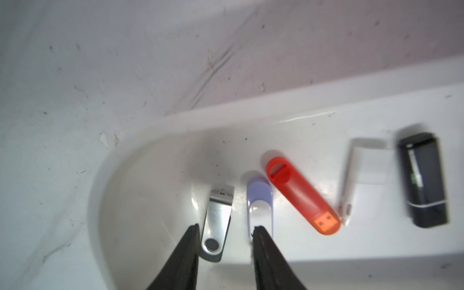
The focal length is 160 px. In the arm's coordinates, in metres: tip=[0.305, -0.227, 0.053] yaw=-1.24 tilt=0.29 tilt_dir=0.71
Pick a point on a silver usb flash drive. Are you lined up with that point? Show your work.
Silver usb flash drive: pixel (217, 221)
Where the gripper would land: (233, 207)
Offset right in the picture ≈ -0.011 m
Offset up in the picture ≈ -0.011 m
Picture right, in the arm's axes = (cos(yaw), sin(yaw)) = (cos(-1.24), sin(-1.24)) = (0.325, -0.946)
Picture up, in the arm's axes = (-sin(yaw), cos(yaw)) = (0.946, 0.325)
Move = offset right * picture right + offset up * picture up = -0.011 * (0.325, -0.946) + (-0.011) * (0.946, 0.325) = (-0.014, 0.007) m
New position = tip + move = (0.305, -0.227) + (-0.014, 0.007) = (0.291, -0.220) m
Length of the move = sqrt((-0.014)^2 + 0.007^2) = 0.016 m
Lined up (within 0.02 m)? 0.016 < 0.02, so yes
